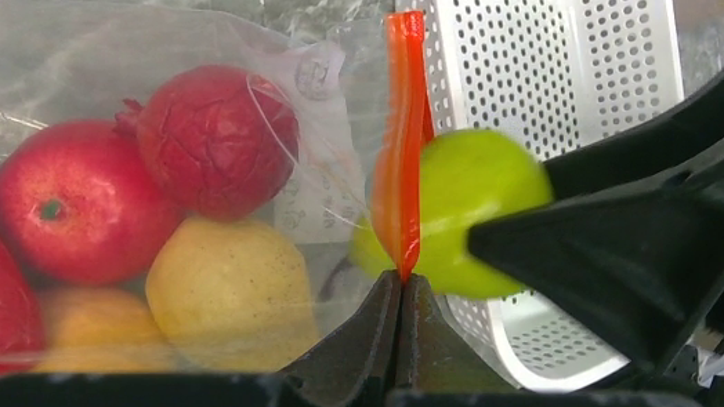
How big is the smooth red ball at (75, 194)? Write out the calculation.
Actual size ≈ 7.7 cm
Opposite edges: (33, 135), (134, 278)
Size in pixels = √((134 - 33)² + (278 - 135)²) = 175 px
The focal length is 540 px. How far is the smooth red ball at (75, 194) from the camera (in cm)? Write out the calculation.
Depth = focal length × actual size / size in pixels = 540 × 7.7 / 175 = 23.8 cm
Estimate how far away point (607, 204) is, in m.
0.176
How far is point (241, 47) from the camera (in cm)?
32.9
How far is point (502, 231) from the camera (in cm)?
19.8
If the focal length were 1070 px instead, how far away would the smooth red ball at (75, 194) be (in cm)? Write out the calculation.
Depth = focal length × actual size / size in pixels = 1070 × 7.7 / 175 = 47.1 cm
